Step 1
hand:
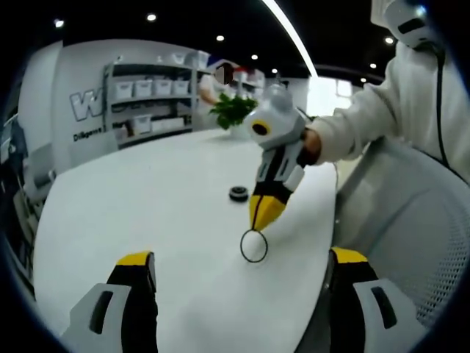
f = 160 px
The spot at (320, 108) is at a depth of 435.5 centimeters.
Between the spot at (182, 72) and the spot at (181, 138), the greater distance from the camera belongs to the spot at (182, 72).
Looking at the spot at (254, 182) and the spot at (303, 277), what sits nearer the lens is the spot at (303, 277).
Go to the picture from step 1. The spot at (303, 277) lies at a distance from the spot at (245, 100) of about 96.7 centimeters.
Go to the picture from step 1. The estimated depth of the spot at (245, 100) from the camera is 89.7 centimeters.
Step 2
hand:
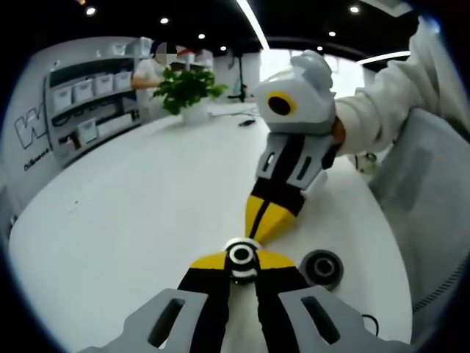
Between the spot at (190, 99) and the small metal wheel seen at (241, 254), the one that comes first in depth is the small metal wheel seen at (241, 254).
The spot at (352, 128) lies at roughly 16.5 centimeters from the camera.
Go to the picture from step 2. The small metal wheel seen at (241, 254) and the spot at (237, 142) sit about 34.6 centimeters from each other.
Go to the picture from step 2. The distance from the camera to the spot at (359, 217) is 16.4 centimeters.
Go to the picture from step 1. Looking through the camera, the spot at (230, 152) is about 70.1 centimeters away.
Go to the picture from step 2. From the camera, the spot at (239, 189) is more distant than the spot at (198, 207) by 3.2 centimeters.
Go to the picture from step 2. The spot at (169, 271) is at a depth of 12.2 centimeters.
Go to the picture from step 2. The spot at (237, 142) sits 42.7 centimeters from the camera.
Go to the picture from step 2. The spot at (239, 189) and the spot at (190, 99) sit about 57.7 centimeters from each other.
